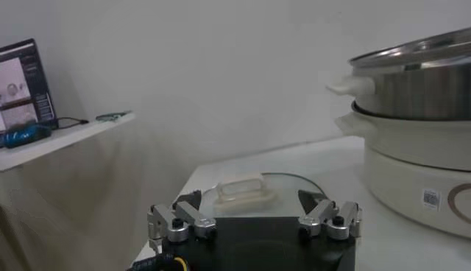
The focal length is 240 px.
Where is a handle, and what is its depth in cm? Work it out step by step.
Location: (354, 85)
Endpoints: (326, 86), (374, 86)
Span in pixels = 374 - 326 = 48 px
True span ≈ 6.7 cm
Distance from the camera = focal length · true span / span in pixels = 240 · 6.7 / 48 = 33.5 cm
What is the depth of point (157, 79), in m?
0.71
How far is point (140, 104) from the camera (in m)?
0.73
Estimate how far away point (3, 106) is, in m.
0.69
